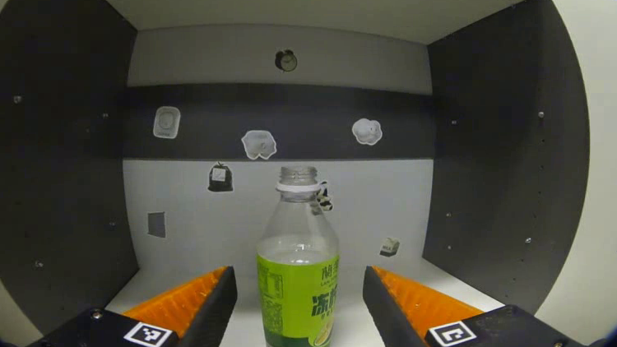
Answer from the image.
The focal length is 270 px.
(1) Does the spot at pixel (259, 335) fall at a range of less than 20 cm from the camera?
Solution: No
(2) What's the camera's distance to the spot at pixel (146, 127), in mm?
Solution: 305 mm
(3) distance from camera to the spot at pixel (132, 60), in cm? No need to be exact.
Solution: 29 cm
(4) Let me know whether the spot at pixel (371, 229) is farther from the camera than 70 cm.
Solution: No
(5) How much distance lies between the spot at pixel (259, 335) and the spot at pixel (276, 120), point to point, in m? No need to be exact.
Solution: 0.31 m
